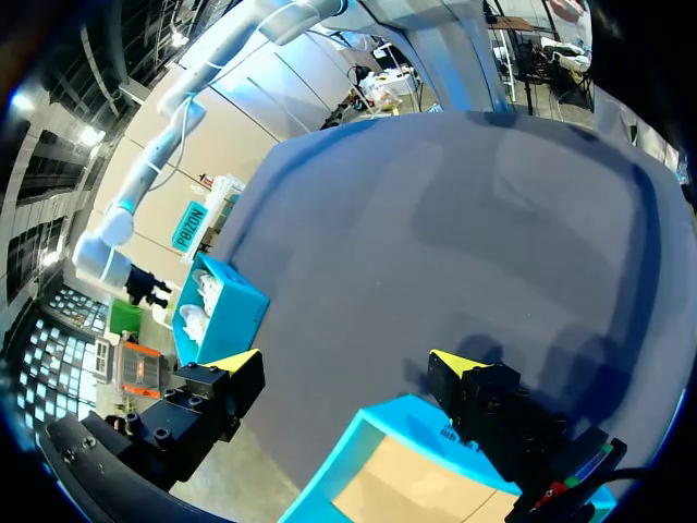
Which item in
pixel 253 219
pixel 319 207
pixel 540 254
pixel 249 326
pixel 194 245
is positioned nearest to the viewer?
pixel 540 254

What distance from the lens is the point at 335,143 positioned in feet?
2.281

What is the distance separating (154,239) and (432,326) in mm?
2594

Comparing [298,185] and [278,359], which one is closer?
[278,359]

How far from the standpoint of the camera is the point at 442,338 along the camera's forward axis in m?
0.310

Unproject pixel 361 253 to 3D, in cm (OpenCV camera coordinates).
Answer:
(2.9, -2.7, 46.1)

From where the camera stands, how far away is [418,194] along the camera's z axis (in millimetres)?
431

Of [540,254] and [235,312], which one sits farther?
[235,312]

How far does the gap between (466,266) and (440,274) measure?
1.78 inches

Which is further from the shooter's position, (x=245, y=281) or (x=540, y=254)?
(x=245, y=281)

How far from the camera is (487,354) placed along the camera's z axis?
0.861 ft

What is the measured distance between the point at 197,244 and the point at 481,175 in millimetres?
1892

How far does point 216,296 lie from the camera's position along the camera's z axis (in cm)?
58.3

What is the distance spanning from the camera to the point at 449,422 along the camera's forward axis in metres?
0.224

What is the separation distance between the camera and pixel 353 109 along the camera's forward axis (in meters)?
2.358

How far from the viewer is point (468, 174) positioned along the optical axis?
37.8 centimetres

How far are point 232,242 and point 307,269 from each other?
1.711 ft

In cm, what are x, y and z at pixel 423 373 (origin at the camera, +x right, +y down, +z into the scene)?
(11.4, 15.9, 30.5)

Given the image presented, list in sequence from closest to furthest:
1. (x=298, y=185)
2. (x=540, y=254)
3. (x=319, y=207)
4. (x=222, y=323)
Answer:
(x=540, y=254)
(x=222, y=323)
(x=319, y=207)
(x=298, y=185)

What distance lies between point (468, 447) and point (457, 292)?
22.5 cm

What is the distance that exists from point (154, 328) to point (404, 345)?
4.424m

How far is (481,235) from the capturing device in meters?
0.329

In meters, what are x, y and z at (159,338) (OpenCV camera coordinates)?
(-3.292, 1.255, 2.916)
